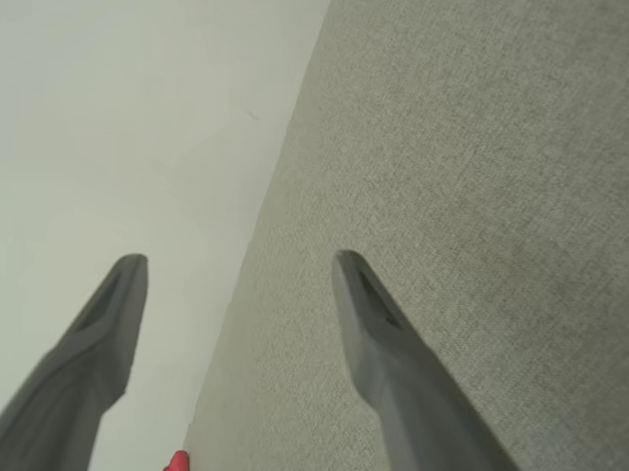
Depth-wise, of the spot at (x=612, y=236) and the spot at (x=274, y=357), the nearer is the spot at (x=612, y=236).
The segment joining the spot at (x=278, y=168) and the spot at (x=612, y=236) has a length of 29.2 cm.
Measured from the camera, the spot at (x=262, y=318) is 35.9 cm away.
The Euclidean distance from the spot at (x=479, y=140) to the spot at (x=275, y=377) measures 20.6 cm.
